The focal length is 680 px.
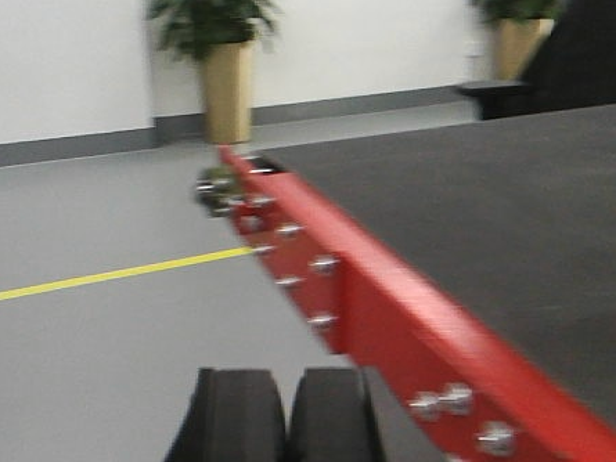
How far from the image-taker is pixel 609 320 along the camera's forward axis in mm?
478

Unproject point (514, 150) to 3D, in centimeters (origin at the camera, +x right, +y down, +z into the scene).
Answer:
(26.3, -10.4, 88.9)

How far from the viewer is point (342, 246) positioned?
0.597 metres

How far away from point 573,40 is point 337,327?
52.34 inches

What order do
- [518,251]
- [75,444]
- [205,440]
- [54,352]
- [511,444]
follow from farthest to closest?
[54,352], [75,444], [518,251], [511,444], [205,440]

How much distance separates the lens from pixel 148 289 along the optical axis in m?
2.131

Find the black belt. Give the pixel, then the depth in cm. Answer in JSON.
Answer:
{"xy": [575, 197], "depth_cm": 72.2}

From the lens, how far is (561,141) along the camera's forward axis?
0.913 m

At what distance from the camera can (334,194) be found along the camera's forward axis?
0.740 metres

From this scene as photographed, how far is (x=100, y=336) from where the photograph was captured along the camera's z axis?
187.4 centimetres

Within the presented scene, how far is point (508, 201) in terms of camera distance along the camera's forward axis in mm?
712

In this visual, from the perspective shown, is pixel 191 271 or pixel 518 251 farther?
pixel 191 271

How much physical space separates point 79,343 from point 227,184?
1.317 m

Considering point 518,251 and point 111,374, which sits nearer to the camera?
point 518,251

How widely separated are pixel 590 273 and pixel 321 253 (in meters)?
0.221

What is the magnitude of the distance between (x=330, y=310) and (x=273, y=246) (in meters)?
0.188

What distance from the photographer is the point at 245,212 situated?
80.5 cm

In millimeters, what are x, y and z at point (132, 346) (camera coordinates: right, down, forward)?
(-473, 310, 1827)
